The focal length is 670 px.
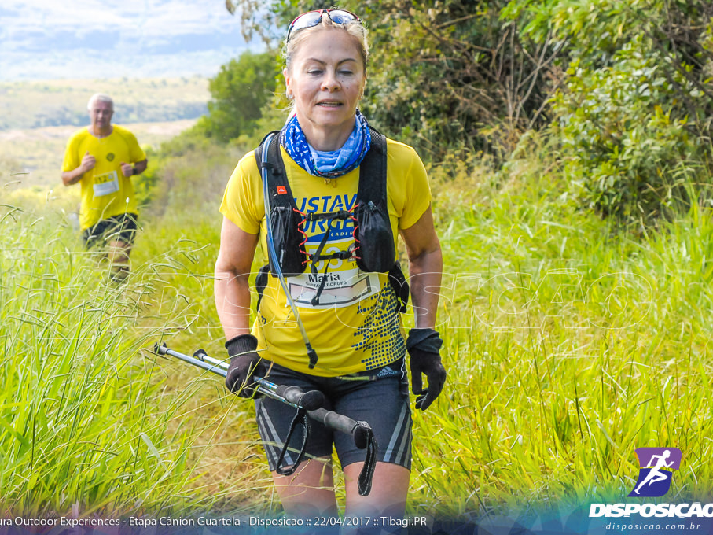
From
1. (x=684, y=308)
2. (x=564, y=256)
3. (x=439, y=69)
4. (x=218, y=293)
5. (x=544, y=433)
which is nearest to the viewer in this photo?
(x=218, y=293)

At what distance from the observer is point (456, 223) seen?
22.2 feet

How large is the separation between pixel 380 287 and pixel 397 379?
318mm

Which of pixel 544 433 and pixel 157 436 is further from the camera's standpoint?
pixel 544 433

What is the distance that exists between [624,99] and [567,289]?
1959 millimetres

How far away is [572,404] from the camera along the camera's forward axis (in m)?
3.07

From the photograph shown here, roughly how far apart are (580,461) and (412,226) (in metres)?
1.06

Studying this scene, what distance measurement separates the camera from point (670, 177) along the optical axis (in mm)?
5177

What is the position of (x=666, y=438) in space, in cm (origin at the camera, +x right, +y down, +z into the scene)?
(120, 66, 263)

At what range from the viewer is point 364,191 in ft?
7.03

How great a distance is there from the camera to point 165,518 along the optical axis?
2049mm

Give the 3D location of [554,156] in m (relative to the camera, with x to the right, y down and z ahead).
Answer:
(2.02, -1.14, 6.93)

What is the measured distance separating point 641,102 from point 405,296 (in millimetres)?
3843

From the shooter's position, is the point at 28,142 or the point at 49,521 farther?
the point at 28,142

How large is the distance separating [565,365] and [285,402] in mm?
1827

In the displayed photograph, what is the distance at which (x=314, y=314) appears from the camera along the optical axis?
219cm

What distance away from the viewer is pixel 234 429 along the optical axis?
398 centimetres

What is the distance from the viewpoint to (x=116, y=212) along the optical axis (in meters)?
6.14

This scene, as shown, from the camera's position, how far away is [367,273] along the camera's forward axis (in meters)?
2.20

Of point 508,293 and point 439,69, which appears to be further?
point 439,69

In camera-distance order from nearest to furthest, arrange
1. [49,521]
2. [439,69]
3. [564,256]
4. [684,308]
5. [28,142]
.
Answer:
[49,521] < [684,308] < [564,256] < [439,69] < [28,142]

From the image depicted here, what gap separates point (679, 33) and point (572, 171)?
1276 millimetres

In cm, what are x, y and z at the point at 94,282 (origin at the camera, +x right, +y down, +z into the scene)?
(-155, 9, 395)
